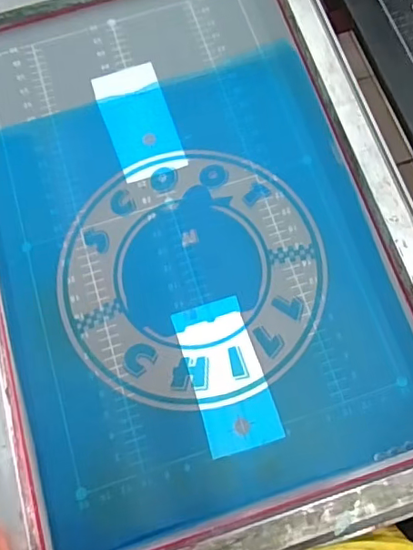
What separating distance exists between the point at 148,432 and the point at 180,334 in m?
0.10

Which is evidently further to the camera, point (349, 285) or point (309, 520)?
point (349, 285)

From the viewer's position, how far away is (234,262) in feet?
1.78

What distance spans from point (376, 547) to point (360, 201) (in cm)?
32.1

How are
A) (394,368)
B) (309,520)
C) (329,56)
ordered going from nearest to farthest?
(309,520) → (394,368) → (329,56)

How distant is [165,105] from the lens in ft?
1.95

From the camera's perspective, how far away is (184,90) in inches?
23.60

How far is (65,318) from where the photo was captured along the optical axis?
536 millimetres

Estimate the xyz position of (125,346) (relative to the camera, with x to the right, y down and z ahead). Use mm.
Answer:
(-81, 71, 526)

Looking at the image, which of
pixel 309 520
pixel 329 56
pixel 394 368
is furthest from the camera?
pixel 329 56

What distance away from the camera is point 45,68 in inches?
24.05

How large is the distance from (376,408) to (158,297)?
0.777ft

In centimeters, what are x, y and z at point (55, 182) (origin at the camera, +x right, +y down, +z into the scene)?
(-16.8, -10.4, 57.7)

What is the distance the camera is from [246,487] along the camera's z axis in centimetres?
48.9

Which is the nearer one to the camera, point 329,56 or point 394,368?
point 394,368

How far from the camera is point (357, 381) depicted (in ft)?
1.67

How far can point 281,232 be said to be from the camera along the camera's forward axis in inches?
21.70

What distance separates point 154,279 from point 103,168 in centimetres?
14.3

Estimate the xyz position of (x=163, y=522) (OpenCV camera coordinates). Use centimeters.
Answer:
(-3.9, 22.2, 48.6)

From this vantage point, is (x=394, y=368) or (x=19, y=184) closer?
(x=394, y=368)

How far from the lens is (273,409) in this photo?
0.51 meters

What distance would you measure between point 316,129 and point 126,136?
0.705ft

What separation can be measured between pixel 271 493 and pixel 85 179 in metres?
0.37
